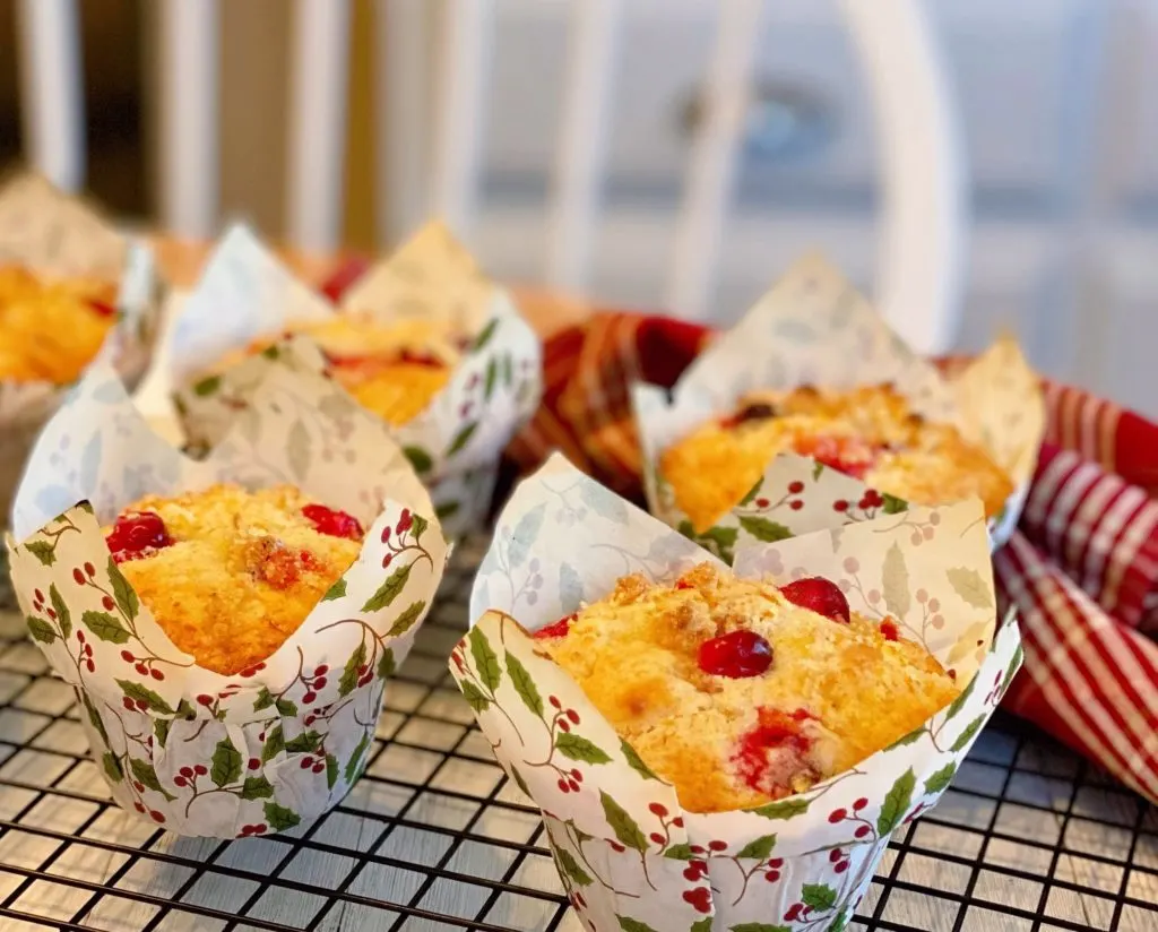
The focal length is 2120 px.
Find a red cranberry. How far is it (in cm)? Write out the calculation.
Location: (735, 655)
Edge pixels: (698, 657), (771, 652)
Span in pixels = √((771 − 698)² + (657 − 652)²) = 73 px
Physical span ≈ 1.2 cm
Distance from the camera = focal length × physical span ÷ span in pixels = 2120 × 1.2 ÷ 73 = 34.8 cm
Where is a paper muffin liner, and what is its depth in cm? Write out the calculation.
Location: (645, 812)
Edge pixels: (474, 709), (993, 709)
Span in pixels = 993 − 474 = 519 px
Physical span ≈ 8.3 cm
Distance from the camera = focal length × physical span ÷ span in pixels = 2120 × 8.3 ÷ 519 = 33.9 cm
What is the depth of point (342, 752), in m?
0.388
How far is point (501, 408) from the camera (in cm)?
47.3
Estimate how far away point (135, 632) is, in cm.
35.4
